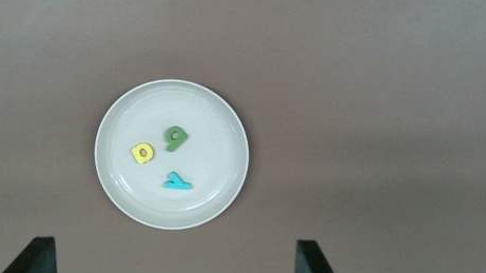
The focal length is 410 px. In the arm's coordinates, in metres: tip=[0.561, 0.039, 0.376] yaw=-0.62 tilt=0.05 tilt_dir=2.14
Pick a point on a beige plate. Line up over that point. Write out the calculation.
Beige plate: pixel (172, 104)
Going straight down, the gripper lands at: (207, 118)
Offset right in the image ≈ -0.046 m
Offset up in the image ≈ 0.018 m
Image right, in the arm's axes = (cos(yaw), sin(yaw)) = (cos(-0.62), sin(-0.62)) = (0.814, -0.581)
Image up, in the arm's axes = (-sin(yaw), cos(yaw)) = (0.581, 0.814)
Move = offset right * image right + offset up * image up = -0.046 * (0.814, -0.581) + 0.018 * (0.581, 0.814) = (-0.027, 0.041) m
Target = tip + move = (0.561, 0.039) + (-0.027, 0.041) = (0.534, 0.080) m
Distance to move = sqrt((-0.027)^2 + 0.041^2) = 0.049 m
Lined up to begin with (within 0.02 m)? 0.049 >= 0.02, so no
